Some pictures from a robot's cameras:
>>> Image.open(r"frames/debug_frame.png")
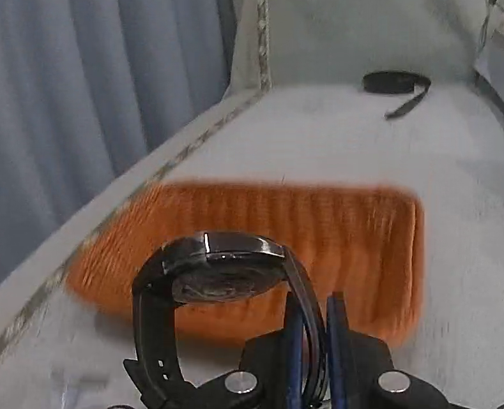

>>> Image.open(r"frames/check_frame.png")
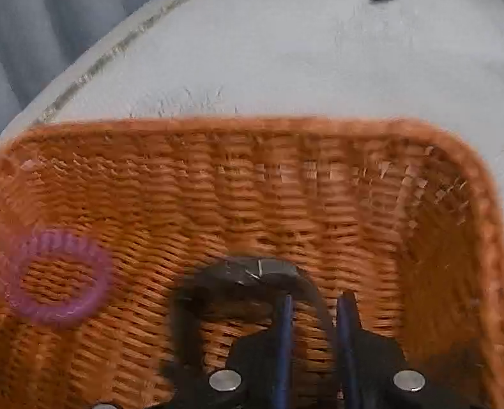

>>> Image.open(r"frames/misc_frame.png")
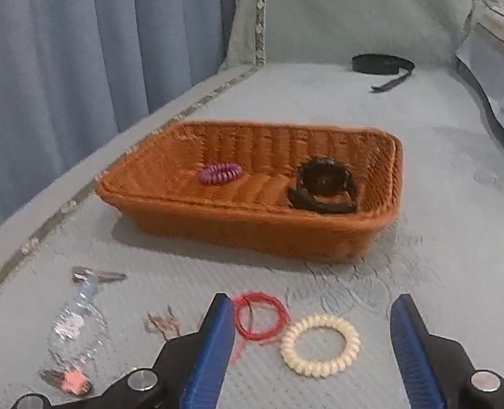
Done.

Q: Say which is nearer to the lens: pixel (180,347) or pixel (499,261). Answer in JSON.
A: {"value": "pixel (180,347)"}
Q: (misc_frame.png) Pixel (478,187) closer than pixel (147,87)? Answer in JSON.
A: {"value": true}
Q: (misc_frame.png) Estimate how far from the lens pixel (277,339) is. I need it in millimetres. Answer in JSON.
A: {"value_mm": 276}
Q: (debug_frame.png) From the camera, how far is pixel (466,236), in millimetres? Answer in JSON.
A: {"value_mm": 374}
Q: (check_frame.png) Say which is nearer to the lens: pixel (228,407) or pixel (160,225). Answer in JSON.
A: {"value": "pixel (228,407)"}
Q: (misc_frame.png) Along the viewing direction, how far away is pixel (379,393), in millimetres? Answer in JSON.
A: {"value_mm": 225}
